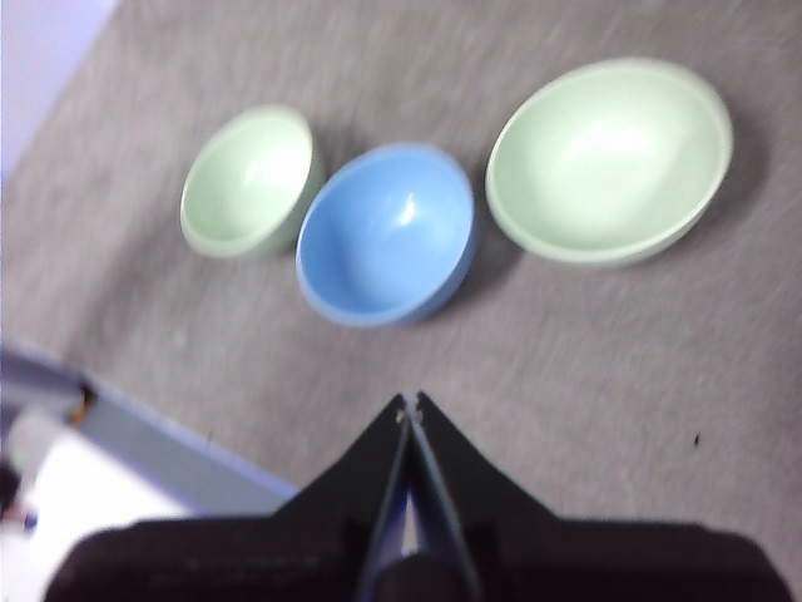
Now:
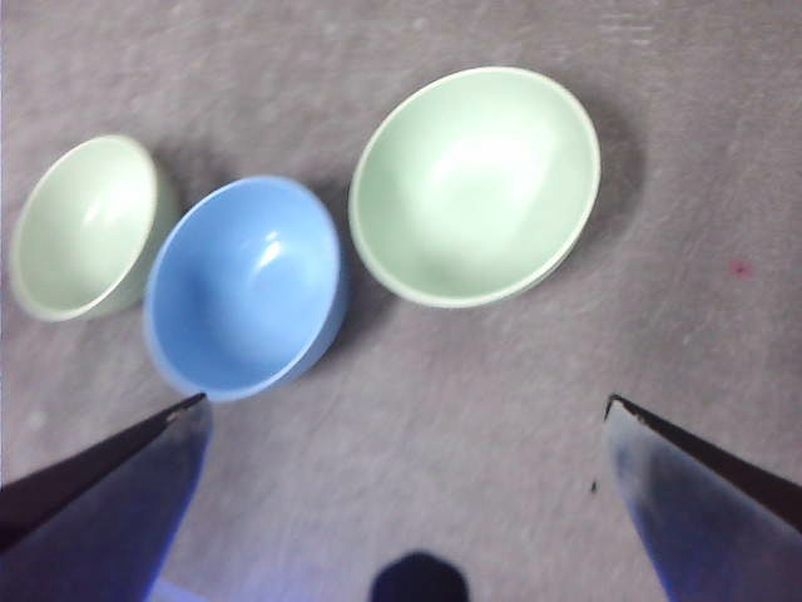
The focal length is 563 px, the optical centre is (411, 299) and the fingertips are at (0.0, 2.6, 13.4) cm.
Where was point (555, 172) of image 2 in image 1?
[682, 159]
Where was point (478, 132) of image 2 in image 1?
[607, 122]
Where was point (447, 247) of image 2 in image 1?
[574, 214]
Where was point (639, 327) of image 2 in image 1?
[755, 303]
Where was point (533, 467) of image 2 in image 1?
[637, 417]
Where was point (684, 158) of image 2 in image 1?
out of view
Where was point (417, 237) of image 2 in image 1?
[546, 204]
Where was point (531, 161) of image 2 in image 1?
[658, 150]
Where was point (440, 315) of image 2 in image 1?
[557, 280]
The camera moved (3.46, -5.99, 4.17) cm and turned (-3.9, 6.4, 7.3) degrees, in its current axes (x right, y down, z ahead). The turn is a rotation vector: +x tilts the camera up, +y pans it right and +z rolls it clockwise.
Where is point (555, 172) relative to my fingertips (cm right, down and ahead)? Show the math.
Same point in image 1: (682, 159)
Lens distortion: small
With the camera's turn undone = (682, 159) rotated by (3.9, -6.4, -7.3) degrees = (592, 96)
Shift in y = 96 − 172 = -76 px
Pixels from centre = 96 − 299 = -203 px
Depth = (focal length × move down − pixels from centre × move ahead) ÷ shift = (563 × (-5.99) − (-203) × 4.17) ÷ (-76) = (-3372.37 − (-846.51)) ÷ (-76) = -2525.86 ÷ (-76) = 33.2 cm
Right of the camera = (x − centre x) × depth ÷ focal length = (555 − 411) × 33.2 ÷ 563 = 8.5 cm
Down from the camera = (y − centre y) × depth ÷ focal length = (172 − 299) × 33.2 ÷ 563 = -7.5 cm
Offset = (right, down, depth) − fingertips = (8.5, -7.5, 33.2) − (0.0, 2.6, 13.4) = (8.5, -10.1, 19.8) cm
Would closing now pinch that exact spot? no
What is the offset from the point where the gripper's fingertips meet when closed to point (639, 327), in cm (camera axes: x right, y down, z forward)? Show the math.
Same point in image 1: (755, 303)
Lens distortion: small
With the camera's turn undone = (755, 303) rotated by (3.9, -6.4, -7.3) degrees = (671, 228)
Shift in y = 228 − 327 = -99 px
Pixels from centre = 228 − 299 = -71 px
Depth = (focal length × move down − pixels from centre × move ahead) ÷ shift = (563 × (-5.99) − (-71) × 4.17) ÷ (-99) = (-3372.37 − (-296.07)) ÷ (-99) = -3076.3 ÷ (-99) = 31.1 cm
Right of the camera = (x − centre x) × depth ÷ focal length = (639 − 411) × 31.1 ÷ 563 = 12.6 cm
Down from the camera = (y − centre y) × depth ÷ focal length = (327 − 299) × 31.1 ÷ 563 = 1.5 cm
Offset = (right, down, depth) − fingertips = (12.6, 1.5, 31.1) − (0.0, 2.6, 13.4) = (12.6, -1.1, 17.7) cm
Would closing now pinch that exact spot? no
